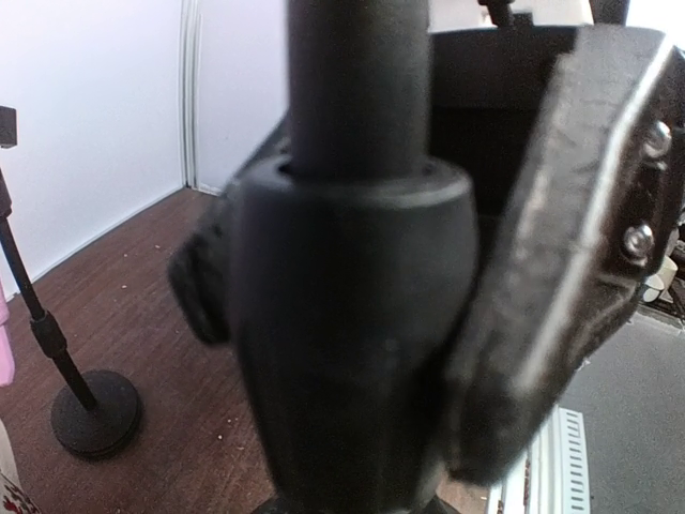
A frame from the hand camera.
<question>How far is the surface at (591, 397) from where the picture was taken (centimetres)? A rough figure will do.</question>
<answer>41 centimeters</answer>
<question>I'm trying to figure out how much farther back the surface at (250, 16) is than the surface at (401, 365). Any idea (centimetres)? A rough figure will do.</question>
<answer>53 centimeters</answer>
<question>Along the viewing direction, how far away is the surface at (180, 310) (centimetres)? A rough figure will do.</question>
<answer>45 centimeters</answer>
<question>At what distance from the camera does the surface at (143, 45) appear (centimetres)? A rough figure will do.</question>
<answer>53 centimeters</answer>
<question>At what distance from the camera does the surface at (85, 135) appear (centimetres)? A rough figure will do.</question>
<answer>49 centimeters</answer>
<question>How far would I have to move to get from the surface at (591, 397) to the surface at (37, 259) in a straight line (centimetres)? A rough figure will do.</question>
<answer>89 centimeters</answer>
